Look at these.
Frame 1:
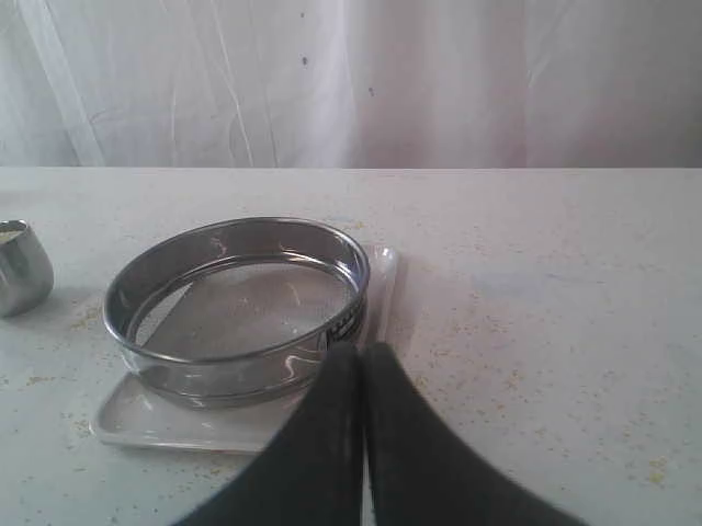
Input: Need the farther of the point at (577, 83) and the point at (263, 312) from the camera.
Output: The point at (577, 83) is the farther one.
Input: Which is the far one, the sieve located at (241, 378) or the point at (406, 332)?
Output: The point at (406, 332) is deeper.
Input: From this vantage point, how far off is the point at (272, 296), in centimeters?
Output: It's about 49.6 centimetres away.
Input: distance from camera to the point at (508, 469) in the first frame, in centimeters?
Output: Roughly 30.9 centimetres from the viewpoint.
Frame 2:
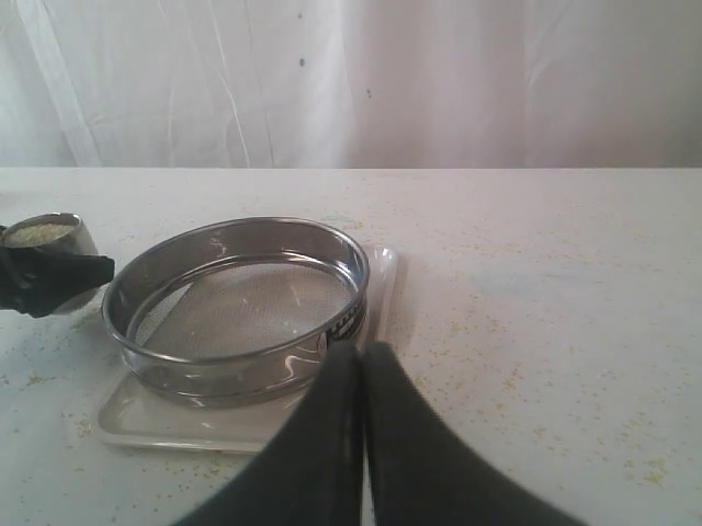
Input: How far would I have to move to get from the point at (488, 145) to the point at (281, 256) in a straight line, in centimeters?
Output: Estimated: 39.7 centimetres.
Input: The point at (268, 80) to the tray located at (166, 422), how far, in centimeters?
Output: Straight line: 58.8 centimetres.
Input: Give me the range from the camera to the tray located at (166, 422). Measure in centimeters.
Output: About 37.0 centimetres.
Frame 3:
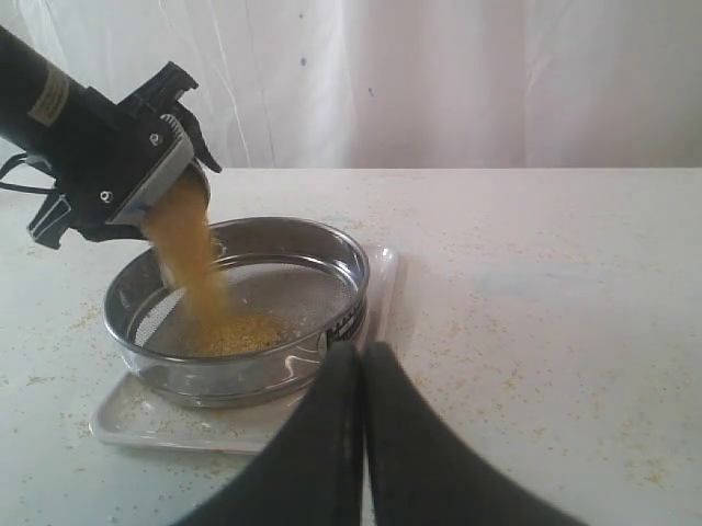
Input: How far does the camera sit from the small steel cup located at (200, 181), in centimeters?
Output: I'd estimate 37.4 centimetres.
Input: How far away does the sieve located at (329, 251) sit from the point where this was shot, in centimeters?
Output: It's 50.3 centimetres away.
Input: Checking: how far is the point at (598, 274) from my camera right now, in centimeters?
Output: Depth: 47.5 centimetres.
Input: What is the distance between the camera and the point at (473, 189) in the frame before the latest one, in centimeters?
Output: I'd estimate 67.2 centimetres.
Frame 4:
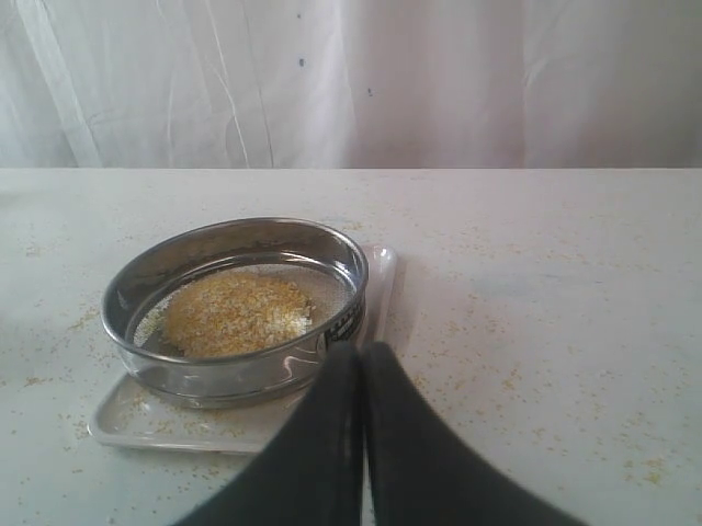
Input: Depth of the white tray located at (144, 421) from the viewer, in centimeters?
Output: It's about 37.3 centimetres away.
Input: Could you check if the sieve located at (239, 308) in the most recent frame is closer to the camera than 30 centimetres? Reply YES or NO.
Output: NO
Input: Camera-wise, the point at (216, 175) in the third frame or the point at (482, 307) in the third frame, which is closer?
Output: Looks like the point at (482, 307) in the third frame.
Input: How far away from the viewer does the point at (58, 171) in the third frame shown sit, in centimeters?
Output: 32.4 centimetres or so.
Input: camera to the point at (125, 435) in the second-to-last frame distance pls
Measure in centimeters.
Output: It's 35.8 centimetres away.
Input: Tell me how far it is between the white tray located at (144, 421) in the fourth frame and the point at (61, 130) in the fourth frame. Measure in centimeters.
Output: My estimate is 78.6 centimetres.
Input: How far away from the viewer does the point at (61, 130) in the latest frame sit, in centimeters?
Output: 98.4 centimetres.
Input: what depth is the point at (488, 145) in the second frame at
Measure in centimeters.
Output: Depth: 78.2 centimetres.
